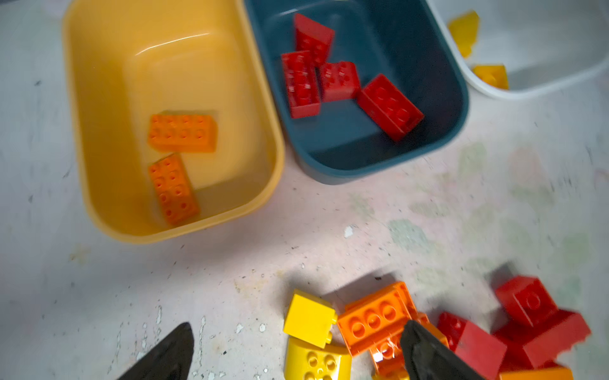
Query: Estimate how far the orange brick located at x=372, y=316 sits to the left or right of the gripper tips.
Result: Right: 2.8 in.
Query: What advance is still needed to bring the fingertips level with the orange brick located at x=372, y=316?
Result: 2.9 in.
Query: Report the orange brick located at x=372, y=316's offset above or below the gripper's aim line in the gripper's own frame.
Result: Down: 3.5 in.
